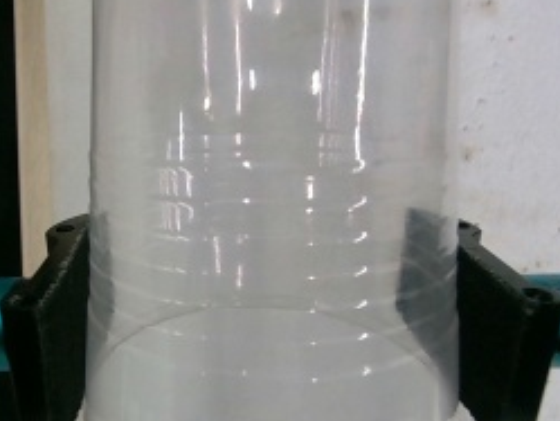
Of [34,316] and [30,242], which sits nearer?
[34,316]

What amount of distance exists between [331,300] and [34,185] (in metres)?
0.161

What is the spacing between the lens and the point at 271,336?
0.269 ft

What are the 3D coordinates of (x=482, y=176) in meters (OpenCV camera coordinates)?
(0.088, -0.015, 0.233)

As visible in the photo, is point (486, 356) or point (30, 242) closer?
point (486, 356)

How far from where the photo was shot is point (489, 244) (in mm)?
227

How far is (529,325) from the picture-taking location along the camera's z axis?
7.6 centimetres

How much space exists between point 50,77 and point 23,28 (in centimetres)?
2.8

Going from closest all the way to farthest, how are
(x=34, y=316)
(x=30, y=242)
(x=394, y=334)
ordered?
(x=34, y=316) → (x=394, y=334) → (x=30, y=242)

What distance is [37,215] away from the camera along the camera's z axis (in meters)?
0.194

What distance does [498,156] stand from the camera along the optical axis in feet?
0.776

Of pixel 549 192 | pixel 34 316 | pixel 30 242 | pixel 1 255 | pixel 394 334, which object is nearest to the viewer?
pixel 34 316

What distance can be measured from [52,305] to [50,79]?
0.168 meters

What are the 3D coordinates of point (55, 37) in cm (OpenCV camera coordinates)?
(-10.2, -7.9, 21.1)

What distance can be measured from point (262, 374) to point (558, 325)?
0.044 metres

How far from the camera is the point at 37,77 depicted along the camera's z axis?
0.206m

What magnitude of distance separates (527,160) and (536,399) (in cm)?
18.0

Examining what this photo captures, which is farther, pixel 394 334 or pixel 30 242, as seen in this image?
pixel 30 242

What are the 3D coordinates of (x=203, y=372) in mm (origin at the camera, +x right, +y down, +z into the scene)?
(-13, 27, 81)

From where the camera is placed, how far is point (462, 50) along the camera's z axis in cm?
24.5

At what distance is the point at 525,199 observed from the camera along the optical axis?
23.4 centimetres

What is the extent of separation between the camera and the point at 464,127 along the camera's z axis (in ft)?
0.774
